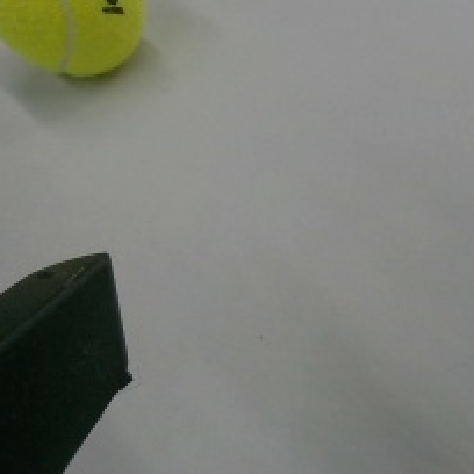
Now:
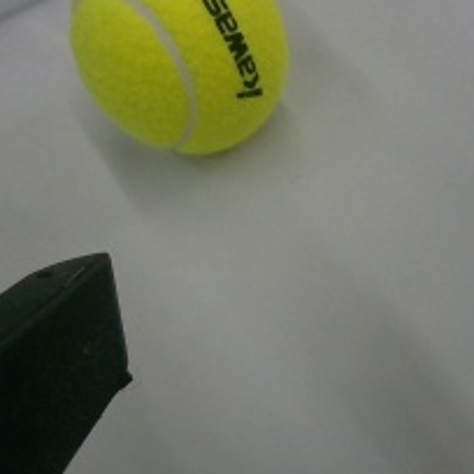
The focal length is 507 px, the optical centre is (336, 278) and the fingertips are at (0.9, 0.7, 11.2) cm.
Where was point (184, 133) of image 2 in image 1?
[67, 46]
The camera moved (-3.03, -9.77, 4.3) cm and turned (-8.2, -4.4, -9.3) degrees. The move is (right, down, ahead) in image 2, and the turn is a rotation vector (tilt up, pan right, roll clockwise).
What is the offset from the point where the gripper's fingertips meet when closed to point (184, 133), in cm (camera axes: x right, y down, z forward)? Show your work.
Match in image 1: (67, 46)
Lens distortion: small
Without the rotation = (67, 46) rotated by (8.2, 4.4, 9.3) degrees = (143, -79)
Parallax in y = -79 - 133 = -212 px
Pixels from centre = -79 - 278 = -357 px
Depth = (focal length * move down - pixels from centre * move ahead) / parallax = (507 * (-9.77) - (-357) * 4.3) / (-212) = (-4953.39 - (-1535.1)) / (-212) = -3418.29 / (-212) = 16.1 cm
Right of the camera = (x - centre x) * depth / focal length = (184 - 336) * 16.1 / 507 = -4.8 cm
Down from the camera = (y - centre y) * depth / focal length = (133 - 278) * 16.1 / 507 = -4.6 cm
From the fingertips = (right, down, depth) - fingertips = (-4.8, -4.6, 16.1) - (0.9, 0.7, 11.2) = (-5.7, -5.3, 4.9) cm
Would closing now pinch that exact spot? no
